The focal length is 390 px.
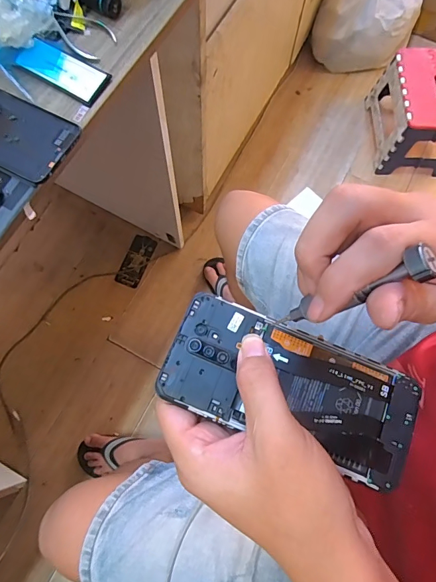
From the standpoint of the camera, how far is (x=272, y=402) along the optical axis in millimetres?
213

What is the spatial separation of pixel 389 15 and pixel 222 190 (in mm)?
726

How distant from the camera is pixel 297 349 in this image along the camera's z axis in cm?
25.4

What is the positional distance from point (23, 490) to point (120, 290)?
0.55 meters

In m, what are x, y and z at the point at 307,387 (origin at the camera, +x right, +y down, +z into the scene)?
(0.057, 0.061, 0.249)

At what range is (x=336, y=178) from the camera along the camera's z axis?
1.24 meters

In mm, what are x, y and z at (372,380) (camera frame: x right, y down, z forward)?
(98, 57, 252)

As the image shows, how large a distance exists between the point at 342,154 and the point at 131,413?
3.357 ft

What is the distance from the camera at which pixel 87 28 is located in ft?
1.43

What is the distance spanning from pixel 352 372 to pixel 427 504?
10.3cm

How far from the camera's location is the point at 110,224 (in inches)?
46.42

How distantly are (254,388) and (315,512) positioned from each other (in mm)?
68

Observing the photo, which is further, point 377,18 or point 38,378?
point 377,18

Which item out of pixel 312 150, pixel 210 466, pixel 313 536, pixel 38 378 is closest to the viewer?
pixel 313 536

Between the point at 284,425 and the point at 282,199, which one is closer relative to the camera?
the point at 284,425

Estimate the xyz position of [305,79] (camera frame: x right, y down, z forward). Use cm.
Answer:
(29.8, -71.9, 133.8)

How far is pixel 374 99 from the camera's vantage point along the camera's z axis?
4.137 feet

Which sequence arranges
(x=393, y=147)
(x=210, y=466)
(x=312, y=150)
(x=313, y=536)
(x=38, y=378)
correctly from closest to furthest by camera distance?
(x=313, y=536) < (x=210, y=466) < (x=38, y=378) < (x=393, y=147) < (x=312, y=150)

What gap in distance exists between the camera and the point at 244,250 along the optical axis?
588 millimetres

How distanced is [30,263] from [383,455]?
1116 mm

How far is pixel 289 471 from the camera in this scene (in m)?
0.20

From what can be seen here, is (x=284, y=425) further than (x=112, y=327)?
No

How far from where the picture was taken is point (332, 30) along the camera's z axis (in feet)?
4.15
